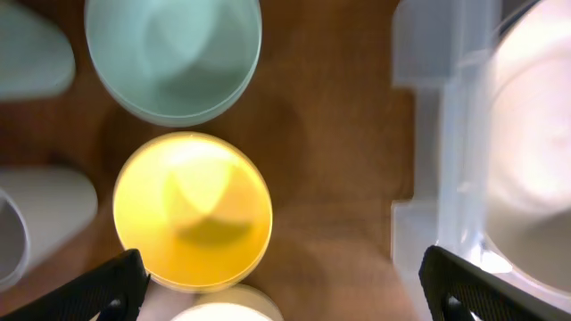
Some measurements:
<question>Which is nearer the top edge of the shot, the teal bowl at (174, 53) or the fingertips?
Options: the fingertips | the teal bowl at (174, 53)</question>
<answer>the teal bowl at (174, 53)</answer>
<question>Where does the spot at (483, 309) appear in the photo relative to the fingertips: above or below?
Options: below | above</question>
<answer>below</answer>
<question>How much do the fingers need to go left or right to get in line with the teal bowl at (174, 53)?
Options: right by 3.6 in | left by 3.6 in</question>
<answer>left by 3.6 in</answer>
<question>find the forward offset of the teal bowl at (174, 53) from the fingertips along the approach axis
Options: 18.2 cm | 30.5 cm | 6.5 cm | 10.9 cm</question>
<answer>18.2 cm</answer>
